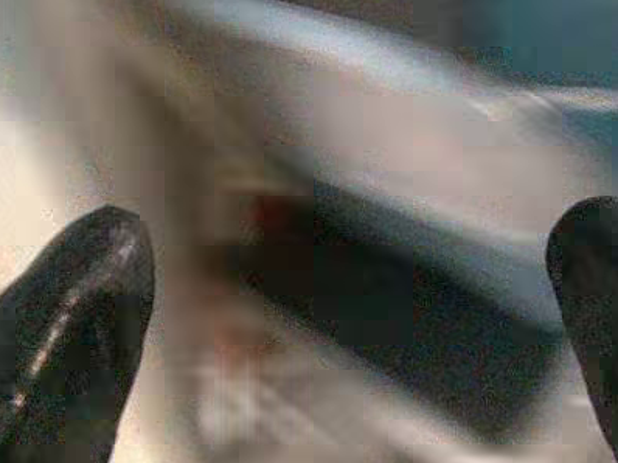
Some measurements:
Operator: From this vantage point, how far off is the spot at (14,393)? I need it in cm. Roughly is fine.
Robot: 6
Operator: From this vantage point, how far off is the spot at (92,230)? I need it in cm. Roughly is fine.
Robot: 9
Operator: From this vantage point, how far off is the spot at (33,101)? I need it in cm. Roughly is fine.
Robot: 30
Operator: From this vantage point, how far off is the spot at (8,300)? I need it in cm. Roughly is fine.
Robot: 7
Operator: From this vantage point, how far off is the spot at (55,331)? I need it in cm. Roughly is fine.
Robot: 7
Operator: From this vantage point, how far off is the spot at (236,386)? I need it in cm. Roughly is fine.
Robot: 82
